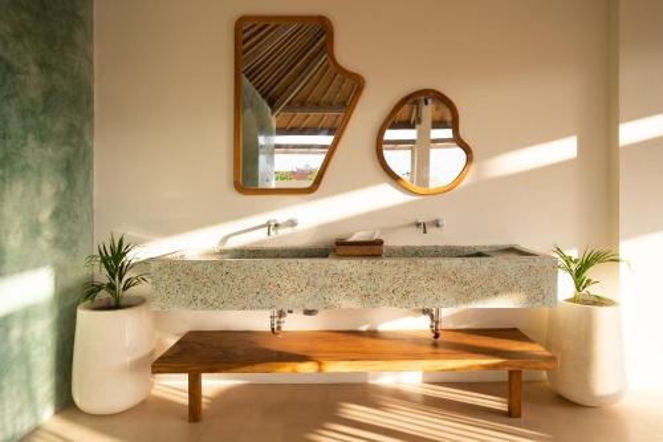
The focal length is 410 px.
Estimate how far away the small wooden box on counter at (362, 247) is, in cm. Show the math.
Edge pixels: (334, 248), (383, 247)
True span ≈ 28.0 cm
Span in pixels = √((383 - 334)² + (248 - 247)²) = 49 px
Distance = focal length × true span / span in pixels = 410 × 28.0 / 49 = 234.3 cm
